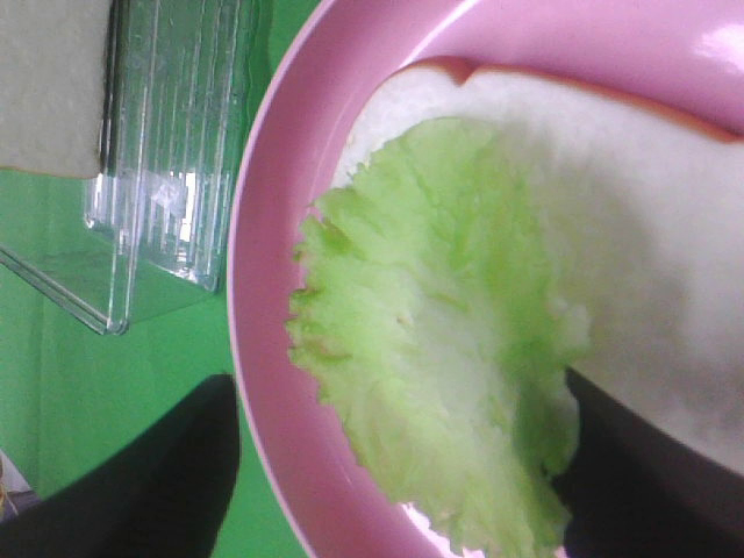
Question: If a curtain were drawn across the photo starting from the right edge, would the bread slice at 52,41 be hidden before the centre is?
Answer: no

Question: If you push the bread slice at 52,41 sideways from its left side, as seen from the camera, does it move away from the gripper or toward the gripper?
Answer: toward the gripper

